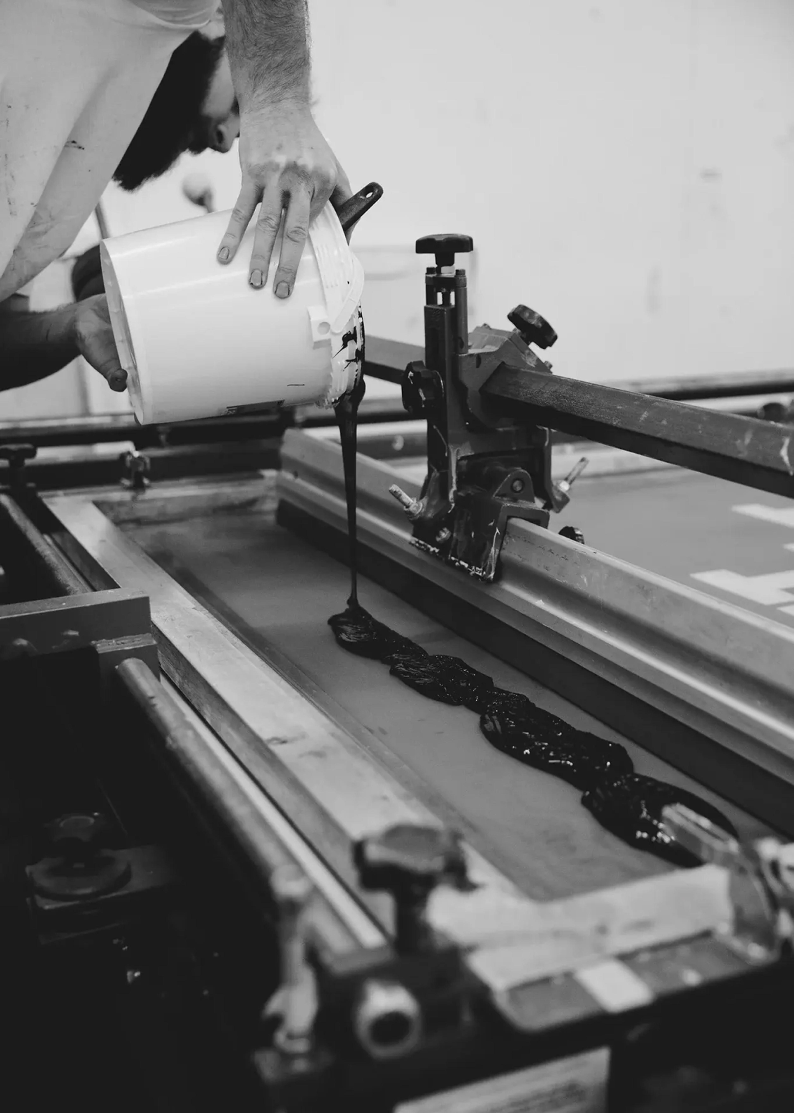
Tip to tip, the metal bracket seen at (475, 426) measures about 0.3m.
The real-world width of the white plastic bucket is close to 0.2m.
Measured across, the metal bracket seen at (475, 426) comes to 0.1m.
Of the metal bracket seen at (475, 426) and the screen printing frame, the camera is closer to the screen printing frame.
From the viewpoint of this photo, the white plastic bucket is 1.3m away.
